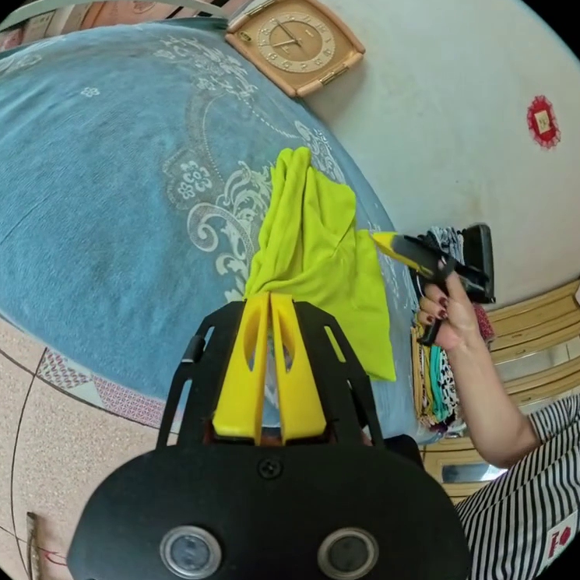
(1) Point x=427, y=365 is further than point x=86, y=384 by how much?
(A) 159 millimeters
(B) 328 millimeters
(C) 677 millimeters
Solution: B
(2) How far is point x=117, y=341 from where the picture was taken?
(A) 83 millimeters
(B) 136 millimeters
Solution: B
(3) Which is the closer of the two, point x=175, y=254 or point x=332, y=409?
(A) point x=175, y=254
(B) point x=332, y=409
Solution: B
